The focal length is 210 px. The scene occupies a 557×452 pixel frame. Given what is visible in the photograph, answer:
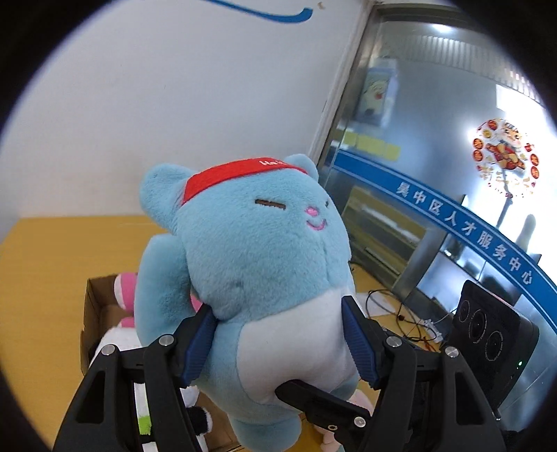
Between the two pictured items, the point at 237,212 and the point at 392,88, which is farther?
the point at 392,88

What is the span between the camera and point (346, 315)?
9.7cm

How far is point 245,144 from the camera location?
0.747 m

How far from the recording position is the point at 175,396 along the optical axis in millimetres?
45

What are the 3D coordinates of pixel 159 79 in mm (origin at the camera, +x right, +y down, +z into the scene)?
(-379, -502, 452)

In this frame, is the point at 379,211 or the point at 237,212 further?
the point at 379,211

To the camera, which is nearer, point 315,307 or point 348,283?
point 315,307

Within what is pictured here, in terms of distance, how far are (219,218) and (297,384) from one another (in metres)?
0.084

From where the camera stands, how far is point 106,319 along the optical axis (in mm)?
295

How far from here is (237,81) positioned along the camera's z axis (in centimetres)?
58.6

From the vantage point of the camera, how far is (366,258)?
84.7cm

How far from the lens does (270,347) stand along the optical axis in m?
0.085

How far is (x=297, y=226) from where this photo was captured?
0.327 feet

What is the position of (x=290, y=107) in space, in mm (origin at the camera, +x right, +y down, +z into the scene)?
(46, -526, 746)

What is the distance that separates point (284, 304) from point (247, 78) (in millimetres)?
790

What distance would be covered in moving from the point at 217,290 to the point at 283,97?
0.840 meters

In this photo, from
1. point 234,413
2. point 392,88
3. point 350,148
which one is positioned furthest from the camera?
point 350,148

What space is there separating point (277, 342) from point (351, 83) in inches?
39.83

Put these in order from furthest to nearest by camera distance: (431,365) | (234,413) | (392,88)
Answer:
1. (392,88)
2. (234,413)
3. (431,365)

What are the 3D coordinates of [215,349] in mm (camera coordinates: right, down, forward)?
(-31, 54, 89)

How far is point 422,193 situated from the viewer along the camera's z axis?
0.616m

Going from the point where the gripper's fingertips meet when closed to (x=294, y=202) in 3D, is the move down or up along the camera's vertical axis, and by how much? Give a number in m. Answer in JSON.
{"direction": "up", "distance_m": 0.052}

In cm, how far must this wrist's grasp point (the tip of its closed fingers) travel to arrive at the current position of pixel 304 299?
3.9

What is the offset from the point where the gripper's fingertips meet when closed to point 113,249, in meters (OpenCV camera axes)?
(-0.462, -0.003, 0.329)

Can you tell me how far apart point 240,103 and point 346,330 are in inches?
30.71

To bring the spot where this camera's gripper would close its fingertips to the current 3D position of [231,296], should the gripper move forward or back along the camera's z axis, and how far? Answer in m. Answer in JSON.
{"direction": "back", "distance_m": 0.040}

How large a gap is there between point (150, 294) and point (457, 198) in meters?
0.800
